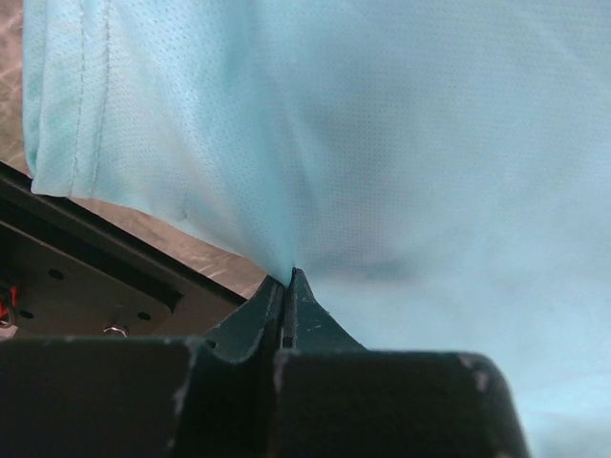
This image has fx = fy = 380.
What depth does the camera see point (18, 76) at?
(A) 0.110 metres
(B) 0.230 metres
(A) 0.110 metres
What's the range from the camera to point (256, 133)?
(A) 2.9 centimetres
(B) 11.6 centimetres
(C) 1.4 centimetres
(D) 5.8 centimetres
(B) 11.6 centimetres
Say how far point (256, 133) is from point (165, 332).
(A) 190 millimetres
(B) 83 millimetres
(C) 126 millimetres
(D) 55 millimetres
(C) 126 millimetres
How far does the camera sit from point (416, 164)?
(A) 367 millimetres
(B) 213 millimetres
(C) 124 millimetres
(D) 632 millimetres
(C) 124 millimetres
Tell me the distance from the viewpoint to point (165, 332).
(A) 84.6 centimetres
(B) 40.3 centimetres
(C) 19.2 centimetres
(C) 19.2 centimetres
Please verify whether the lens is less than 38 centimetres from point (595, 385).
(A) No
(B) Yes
(B) Yes
